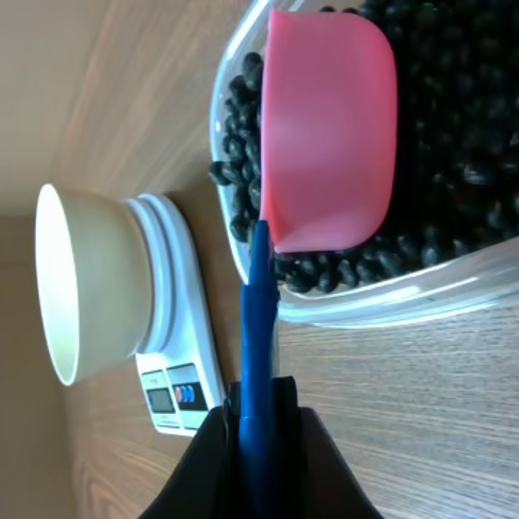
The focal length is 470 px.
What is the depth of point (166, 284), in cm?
36.7
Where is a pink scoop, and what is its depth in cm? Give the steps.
Location: (330, 101)
Endpoints: (261, 131), (395, 131)
Apparent size = 395 - 261 = 134 px
Real size ~ 3.6 cm
Depth = focal length * real size / apparent size = 470 * 3.6 / 134 = 12.6 cm
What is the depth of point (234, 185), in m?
0.186
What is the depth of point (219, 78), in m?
0.188
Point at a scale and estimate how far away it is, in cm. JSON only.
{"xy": [176, 361], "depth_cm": 39.1}
